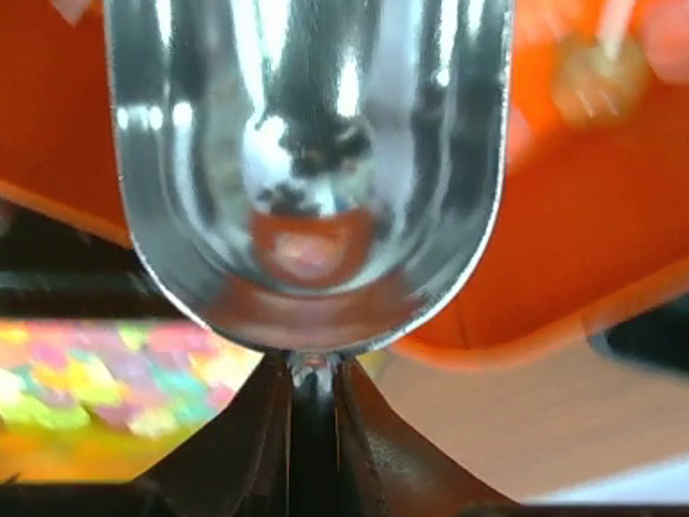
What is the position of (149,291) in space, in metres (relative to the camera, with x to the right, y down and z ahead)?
(-0.047, 0.008, 0.167)

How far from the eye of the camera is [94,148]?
0.436ft

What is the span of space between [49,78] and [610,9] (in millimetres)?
120

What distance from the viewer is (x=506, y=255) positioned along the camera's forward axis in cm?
17.8

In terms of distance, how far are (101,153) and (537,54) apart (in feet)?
0.336

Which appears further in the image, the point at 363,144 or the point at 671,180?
the point at 671,180

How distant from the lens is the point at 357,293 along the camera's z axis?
0.112 metres

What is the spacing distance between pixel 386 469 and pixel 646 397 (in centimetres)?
32.2

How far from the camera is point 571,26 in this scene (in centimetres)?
16.2

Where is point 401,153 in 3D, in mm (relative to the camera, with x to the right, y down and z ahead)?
(9, -16, 109)

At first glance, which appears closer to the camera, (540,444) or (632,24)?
(632,24)

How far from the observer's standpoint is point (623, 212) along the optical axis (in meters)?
0.166

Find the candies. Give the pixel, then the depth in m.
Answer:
(600,85), 0.174 m

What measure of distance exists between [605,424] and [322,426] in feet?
1.088

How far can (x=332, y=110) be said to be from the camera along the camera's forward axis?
109 millimetres

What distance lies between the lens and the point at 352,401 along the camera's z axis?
107mm

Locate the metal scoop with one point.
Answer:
[305, 85]

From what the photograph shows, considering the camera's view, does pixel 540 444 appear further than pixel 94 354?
Yes

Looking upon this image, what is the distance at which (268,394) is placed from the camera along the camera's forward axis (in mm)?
112
